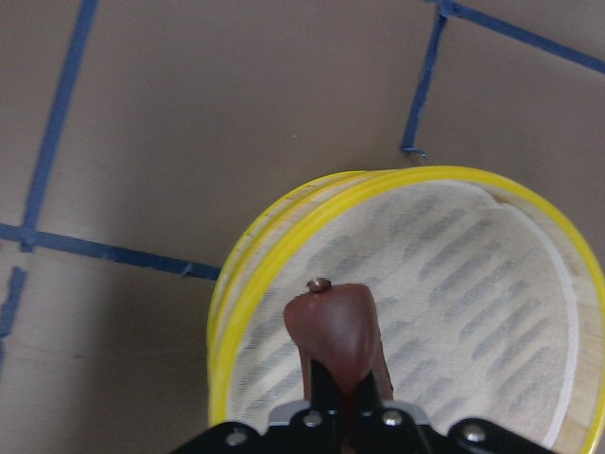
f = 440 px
- How far do you reckon the point at column 436, row 247 is from the point at column 342, row 121, in centimetres?
- 12.7cm
- please estimate depth for the point at column 342, row 121
(Unit: centimetres)
- 33.1cm
- Verify: the point at column 479, row 343 has smaller depth from the camera than the point at column 551, row 33. Write 1 for yes and 0 for no.
- 1
- What distance is there between the point at column 479, row 343 and the point at column 542, row 98, in centimetres?
- 22.4cm
- For this image, is the point at column 542, row 98 less than 23cm away from the camera? Write 1 for yes and 0 for no.
- 0
- From where the camera sits, does the point at column 291, row 91 lie nearer than the point at column 436, row 247? Write 1 for yes and 0 for no.
- 0
